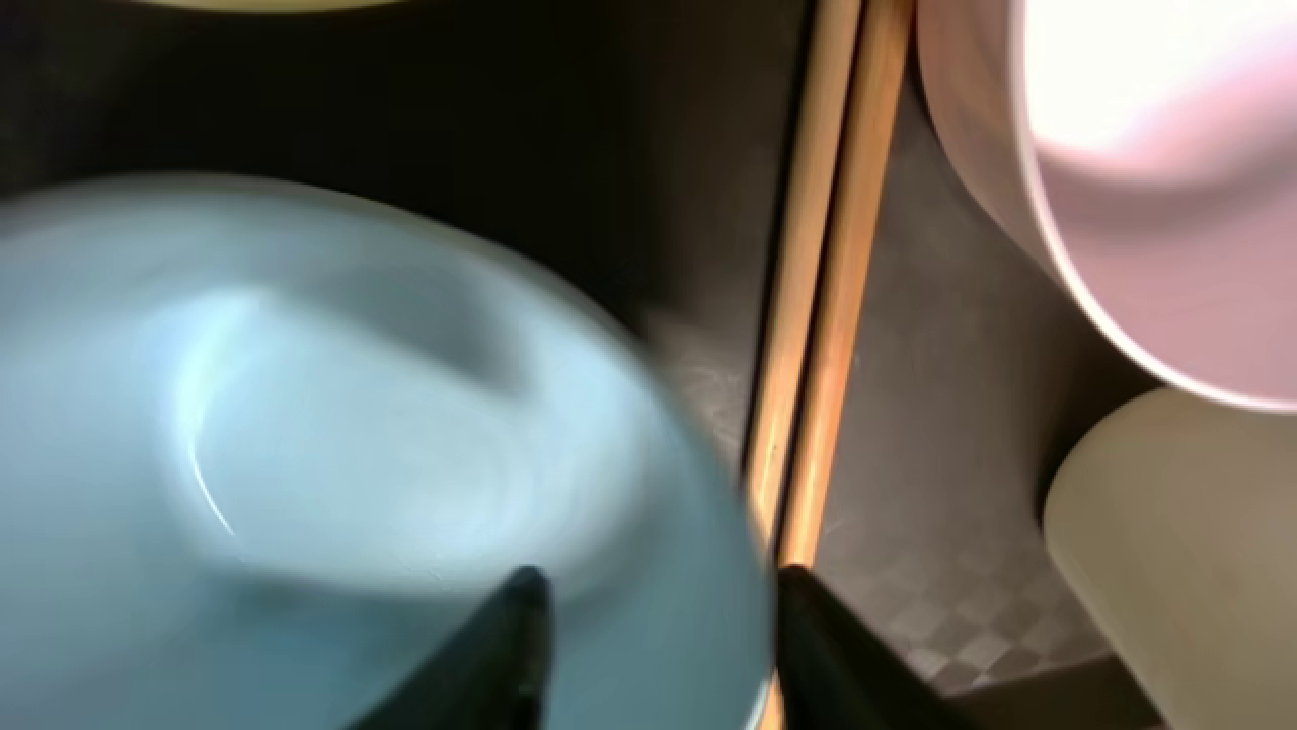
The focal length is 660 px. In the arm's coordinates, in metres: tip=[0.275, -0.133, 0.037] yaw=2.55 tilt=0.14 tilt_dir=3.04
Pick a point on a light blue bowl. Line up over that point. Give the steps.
Light blue bowl: pixel (335, 418)
Going straight down, the gripper lands at: (630, 491)
Gap right in the image ~ -0.051 m
Gap up in the image ~ 0.014 m
Image right, in the arm's axes = (cos(yaw), sin(yaw)) = (cos(2.55), sin(2.55)) = (-0.830, 0.558)
Image up, in the arm's axes = (-sin(yaw), cos(yaw)) = (-0.558, -0.830)
Move = gap right * image right + gap up * image up = -0.051 * (-0.830, 0.558) + 0.014 * (-0.558, -0.830) = (0.035, -0.040) m
New position = tip + move = (0.275, -0.133) + (0.035, -0.040) = (0.310, -0.173) m
Distance to move = sqrt(0.035**2 + (-0.040)**2) = 0.053 m
Lined up before the move (within 0.02 m)? 0.053 >= 0.02, so no
